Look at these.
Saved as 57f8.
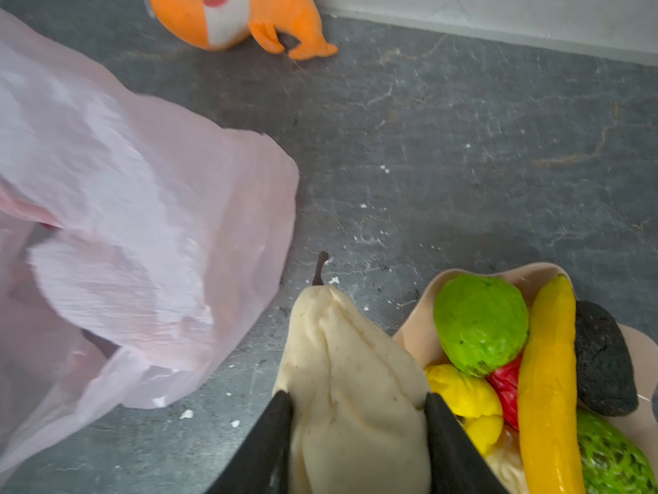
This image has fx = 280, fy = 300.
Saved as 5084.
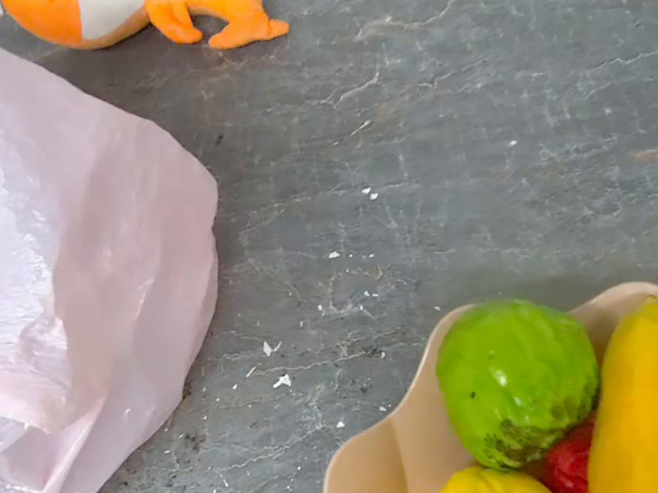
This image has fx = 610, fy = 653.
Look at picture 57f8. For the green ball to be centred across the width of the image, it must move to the left.
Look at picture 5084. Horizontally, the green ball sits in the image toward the right.
